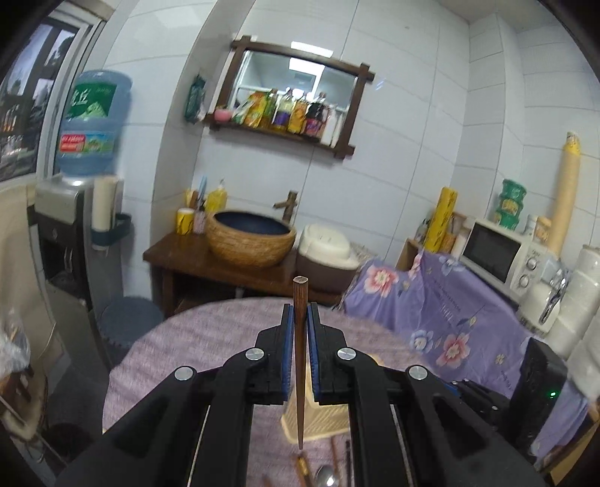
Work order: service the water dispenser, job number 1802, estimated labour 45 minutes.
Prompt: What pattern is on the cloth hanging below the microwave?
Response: It has a pattern of large flowers.

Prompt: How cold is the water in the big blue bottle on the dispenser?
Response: I can't tell the water's temperature from a photo.

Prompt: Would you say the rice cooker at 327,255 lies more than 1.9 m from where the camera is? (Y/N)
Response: N

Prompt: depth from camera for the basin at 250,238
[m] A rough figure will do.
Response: 0.79 m

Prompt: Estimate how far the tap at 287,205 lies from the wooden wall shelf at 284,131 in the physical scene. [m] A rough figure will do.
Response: 0.36 m

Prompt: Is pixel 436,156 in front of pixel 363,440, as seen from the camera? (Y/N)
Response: N

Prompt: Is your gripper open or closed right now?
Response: Closed around a brown stick

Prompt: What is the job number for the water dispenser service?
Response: Job number 1802

